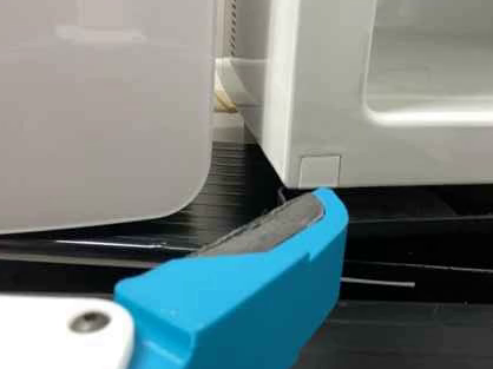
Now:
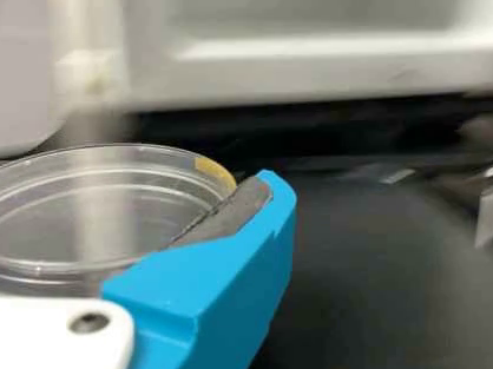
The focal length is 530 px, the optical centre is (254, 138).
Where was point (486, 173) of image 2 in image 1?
out of view
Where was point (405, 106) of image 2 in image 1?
out of view
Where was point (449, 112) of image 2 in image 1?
out of view
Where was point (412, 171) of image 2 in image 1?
out of view
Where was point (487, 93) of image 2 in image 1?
out of view
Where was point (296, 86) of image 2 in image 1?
out of view
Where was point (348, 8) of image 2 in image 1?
out of view
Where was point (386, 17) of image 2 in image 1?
out of view
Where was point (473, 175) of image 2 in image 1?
out of view
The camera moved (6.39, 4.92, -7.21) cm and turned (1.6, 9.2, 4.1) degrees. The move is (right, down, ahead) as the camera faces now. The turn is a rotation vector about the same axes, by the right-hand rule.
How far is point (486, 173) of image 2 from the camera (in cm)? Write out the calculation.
In image 1: out of view, so can't triangulate
Depth ≈ 39.4 cm
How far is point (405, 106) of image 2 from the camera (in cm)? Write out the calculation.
In image 1: out of view, so can't triangulate
Depth ≈ 39.5 cm
